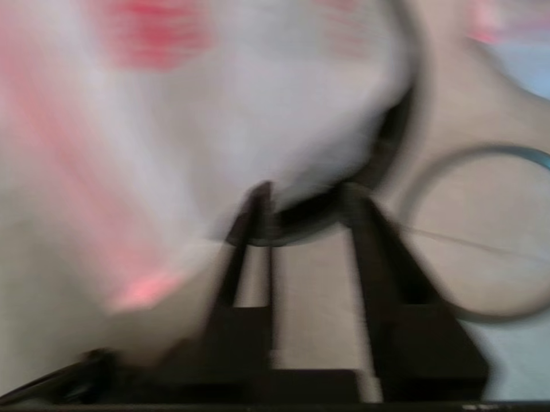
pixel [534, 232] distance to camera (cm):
49.4
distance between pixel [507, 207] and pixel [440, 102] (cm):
17.1
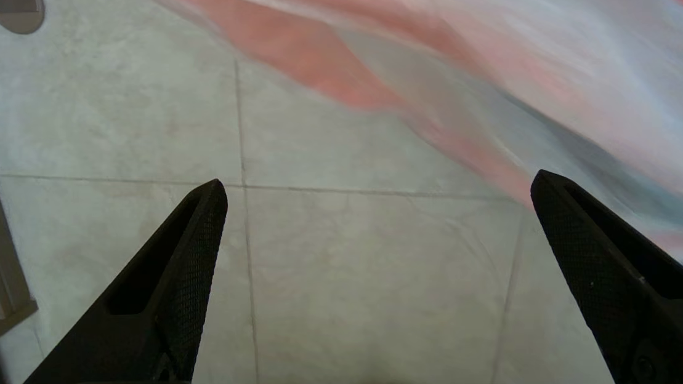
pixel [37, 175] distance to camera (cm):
47.4
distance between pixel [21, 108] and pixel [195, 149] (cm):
19.9
